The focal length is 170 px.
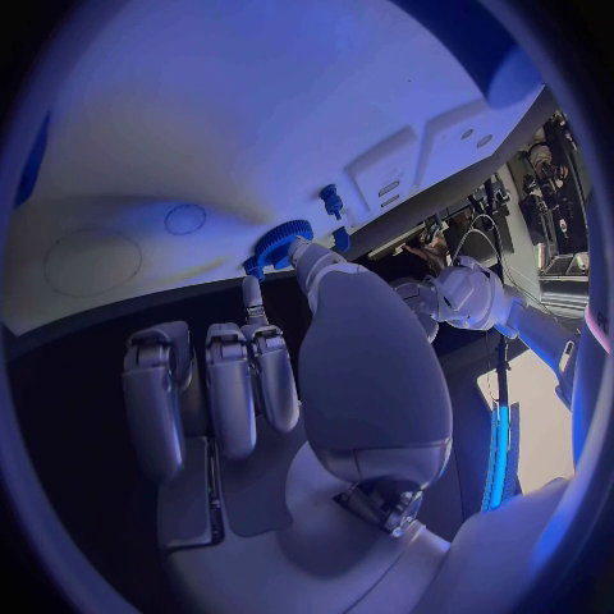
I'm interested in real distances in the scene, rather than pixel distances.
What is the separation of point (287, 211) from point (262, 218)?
21 millimetres

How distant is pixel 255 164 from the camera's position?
7.1cm

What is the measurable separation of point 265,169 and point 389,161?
88 millimetres

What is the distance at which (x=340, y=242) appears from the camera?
0.223 metres

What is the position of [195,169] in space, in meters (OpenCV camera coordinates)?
(-0.045, -0.046, 0.055)

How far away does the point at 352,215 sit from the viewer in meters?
0.169

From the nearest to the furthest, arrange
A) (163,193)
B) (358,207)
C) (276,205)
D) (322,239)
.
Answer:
1. (163,193)
2. (276,205)
3. (358,207)
4. (322,239)

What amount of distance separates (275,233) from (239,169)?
0.075 metres

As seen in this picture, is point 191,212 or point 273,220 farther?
point 273,220

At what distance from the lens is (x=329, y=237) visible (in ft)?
0.778

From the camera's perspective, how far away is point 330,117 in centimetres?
6.0

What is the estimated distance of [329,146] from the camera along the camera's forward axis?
0.079m

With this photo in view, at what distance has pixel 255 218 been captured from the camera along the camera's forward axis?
0.380 ft

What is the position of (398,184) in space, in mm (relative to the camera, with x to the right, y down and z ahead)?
(95, -96, 139)

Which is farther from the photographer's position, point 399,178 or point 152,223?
point 399,178

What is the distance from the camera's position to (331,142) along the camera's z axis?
0.077 meters
